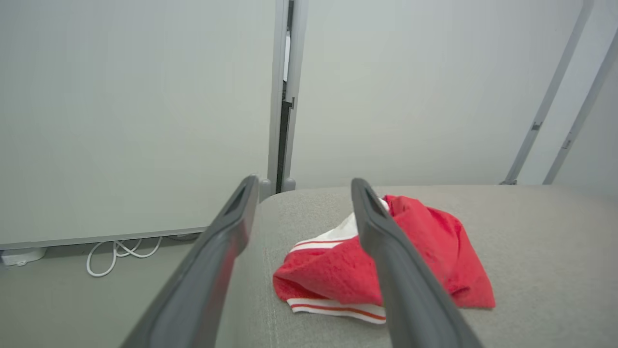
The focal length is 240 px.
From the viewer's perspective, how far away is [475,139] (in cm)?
93.2

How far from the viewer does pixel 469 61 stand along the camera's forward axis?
0.761 meters

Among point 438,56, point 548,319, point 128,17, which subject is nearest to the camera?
point 548,319

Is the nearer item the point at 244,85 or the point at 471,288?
the point at 471,288

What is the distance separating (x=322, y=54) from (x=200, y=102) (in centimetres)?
34.6

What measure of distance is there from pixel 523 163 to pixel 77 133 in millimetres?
1631

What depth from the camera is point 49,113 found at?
509 millimetres

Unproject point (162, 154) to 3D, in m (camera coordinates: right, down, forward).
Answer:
(-0.387, -0.049, 0.626)

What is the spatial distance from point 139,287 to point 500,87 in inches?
53.22

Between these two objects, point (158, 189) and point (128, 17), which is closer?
point (128, 17)

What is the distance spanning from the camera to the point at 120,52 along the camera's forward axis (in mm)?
505

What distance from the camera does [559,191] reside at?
24.76 inches

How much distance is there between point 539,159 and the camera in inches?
38.54

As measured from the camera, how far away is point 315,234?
1.180 ft

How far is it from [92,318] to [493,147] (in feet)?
4.787

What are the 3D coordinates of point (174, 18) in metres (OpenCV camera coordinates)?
(-0.295, -0.343, 0.508)

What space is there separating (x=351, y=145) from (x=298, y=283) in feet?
1.919

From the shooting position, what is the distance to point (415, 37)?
67.9 cm

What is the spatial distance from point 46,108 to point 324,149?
70.3 centimetres

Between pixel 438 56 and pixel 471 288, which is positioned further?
pixel 438 56

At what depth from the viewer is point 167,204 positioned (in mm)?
690

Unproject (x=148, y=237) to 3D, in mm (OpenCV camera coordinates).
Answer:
(-488, 200, 717)

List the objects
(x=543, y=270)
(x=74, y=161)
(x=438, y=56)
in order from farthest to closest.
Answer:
(x=438, y=56) > (x=74, y=161) > (x=543, y=270)
